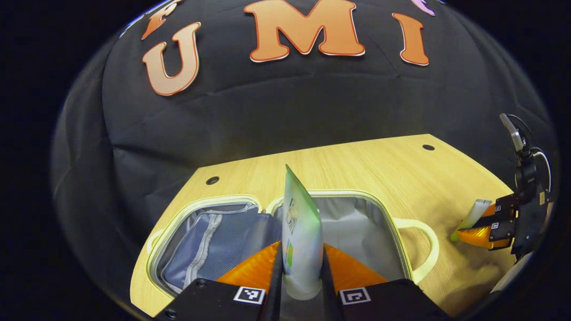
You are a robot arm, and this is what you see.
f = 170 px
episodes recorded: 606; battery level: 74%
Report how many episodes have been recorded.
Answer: 606 episodes have been recorded.
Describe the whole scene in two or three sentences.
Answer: A gripper with orange fingers holds a white and green tube-like item above an open case on a light wooden table. Another gripper with orange fingers is at the right, near a second pale item. Behind the table hangs a dark cloth with large orange letters on it.
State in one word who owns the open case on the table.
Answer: Unknown
Along the viewing direction, how far away is the surface at (x=446, y=187)?
Answer: Approx. 0.327 meters
Depth of the open suitcase at pixel (x=388, y=218) from the viewer?
Answer: Approx. 0.238 meters
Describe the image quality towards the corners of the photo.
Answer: Dark, with strong fisheye distortion.
